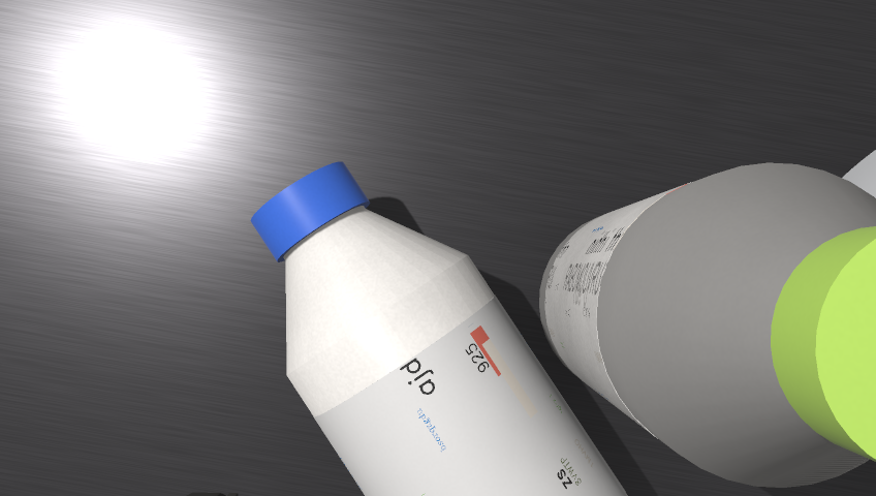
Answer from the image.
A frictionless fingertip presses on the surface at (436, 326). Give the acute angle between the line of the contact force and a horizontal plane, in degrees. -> 66 degrees.
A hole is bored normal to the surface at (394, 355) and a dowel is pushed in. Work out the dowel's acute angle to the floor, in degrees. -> 88 degrees.
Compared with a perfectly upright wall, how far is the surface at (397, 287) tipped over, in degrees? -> 52 degrees.
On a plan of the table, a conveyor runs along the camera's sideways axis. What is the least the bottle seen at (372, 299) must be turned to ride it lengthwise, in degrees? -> 56 degrees.
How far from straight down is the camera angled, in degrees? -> 2 degrees.
